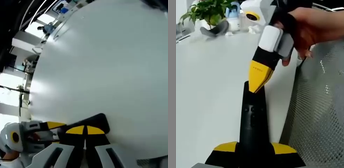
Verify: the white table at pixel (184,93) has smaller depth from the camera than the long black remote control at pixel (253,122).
nope
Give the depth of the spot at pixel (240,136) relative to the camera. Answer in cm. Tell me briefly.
It's 11.7 cm away.
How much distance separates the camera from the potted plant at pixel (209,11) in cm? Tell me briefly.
Roughly 43.4 cm from the viewpoint.
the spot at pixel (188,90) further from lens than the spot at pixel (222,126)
yep
